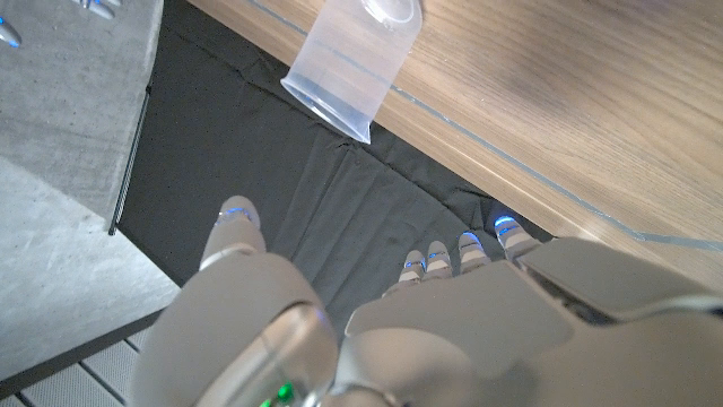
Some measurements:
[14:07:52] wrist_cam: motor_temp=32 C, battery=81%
Operator: Find the depth of the cup near [350, 62]. Reply in plain English.
Robot: The depth is 0.166 m.
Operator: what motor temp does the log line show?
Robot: the log line shows a motor temp of 32 c.
Operator: What's the distance between the cup near [350, 62] and the spot at pixel [401, 69]? Reply in plain English.
Robot: Straight line: 0.116 m.
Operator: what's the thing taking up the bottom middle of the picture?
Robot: it's a grey robot hand with its fingers pointing up the picture.
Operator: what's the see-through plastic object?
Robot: it's a clear plastic cup lying on its side.
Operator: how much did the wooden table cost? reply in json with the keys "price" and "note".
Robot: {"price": null, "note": "can't tell the price from a photo"}
